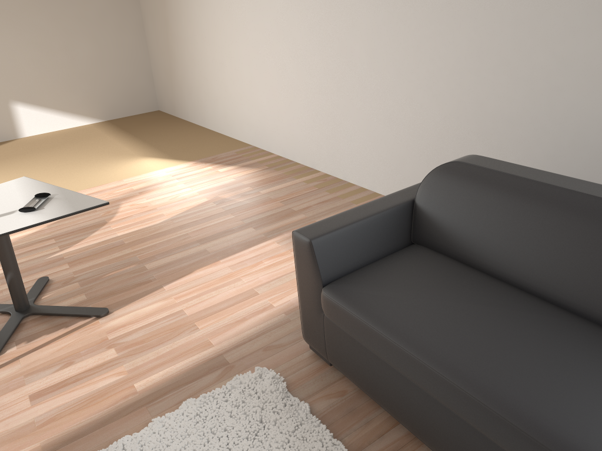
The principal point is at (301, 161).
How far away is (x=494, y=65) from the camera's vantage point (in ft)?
10.2

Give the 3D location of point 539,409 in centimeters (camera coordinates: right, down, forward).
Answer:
(68, 71, 147)

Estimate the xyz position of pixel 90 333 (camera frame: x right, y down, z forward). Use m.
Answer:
(-1.14, 0.94, 2.82)

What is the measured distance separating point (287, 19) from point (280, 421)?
143 inches

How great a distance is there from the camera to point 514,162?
125 inches

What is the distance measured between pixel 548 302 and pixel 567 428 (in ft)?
1.97

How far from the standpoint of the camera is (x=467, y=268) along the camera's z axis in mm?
2209

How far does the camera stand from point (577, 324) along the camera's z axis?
180 centimetres

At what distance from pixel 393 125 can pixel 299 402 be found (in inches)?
91.9

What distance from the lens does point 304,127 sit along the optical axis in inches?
198

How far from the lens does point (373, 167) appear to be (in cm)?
432

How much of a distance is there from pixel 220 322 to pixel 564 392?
5.82ft

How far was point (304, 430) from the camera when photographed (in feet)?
6.64

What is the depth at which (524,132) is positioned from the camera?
3065 mm

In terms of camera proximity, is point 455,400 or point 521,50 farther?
point 521,50

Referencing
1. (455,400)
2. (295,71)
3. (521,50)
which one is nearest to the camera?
(455,400)

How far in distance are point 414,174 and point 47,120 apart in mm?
6021

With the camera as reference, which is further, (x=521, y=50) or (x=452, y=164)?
(x=521, y=50)

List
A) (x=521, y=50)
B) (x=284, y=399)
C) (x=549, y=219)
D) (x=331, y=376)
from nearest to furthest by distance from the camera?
(x=549, y=219), (x=284, y=399), (x=331, y=376), (x=521, y=50)

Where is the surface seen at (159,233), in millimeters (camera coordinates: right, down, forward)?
(-1085, 552, 3970)

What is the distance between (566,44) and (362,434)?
2.16 meters

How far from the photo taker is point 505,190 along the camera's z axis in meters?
2.17

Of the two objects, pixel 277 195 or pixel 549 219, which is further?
pixel 277 195
